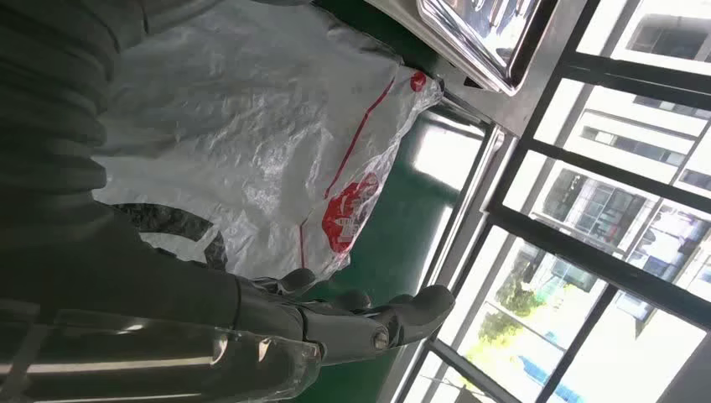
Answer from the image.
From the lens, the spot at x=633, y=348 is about 2.3m away.
